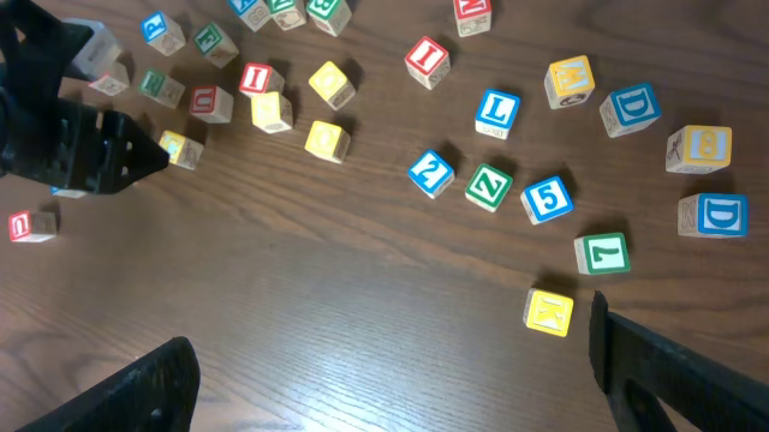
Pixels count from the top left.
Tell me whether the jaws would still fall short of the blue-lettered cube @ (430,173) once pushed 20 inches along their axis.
No.
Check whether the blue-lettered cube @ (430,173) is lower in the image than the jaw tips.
No.
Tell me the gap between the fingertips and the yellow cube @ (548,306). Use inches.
The gap between the jaw tips and the yellow cube @ (548,306) is about 9.9 inches.
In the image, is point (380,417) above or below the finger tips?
In the image, point (380,417) is below the finger tips.
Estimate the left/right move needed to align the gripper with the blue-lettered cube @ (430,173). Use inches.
To line the gripper up with the blue-lettered cube @ (430,173), it needs to move 1.7 inches to the right.
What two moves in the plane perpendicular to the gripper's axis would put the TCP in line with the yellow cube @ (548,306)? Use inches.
To center the yellow cube @ (548,306) on the tool axis, the gripper moves 5.1 inches to the right and 4.8 inches down.
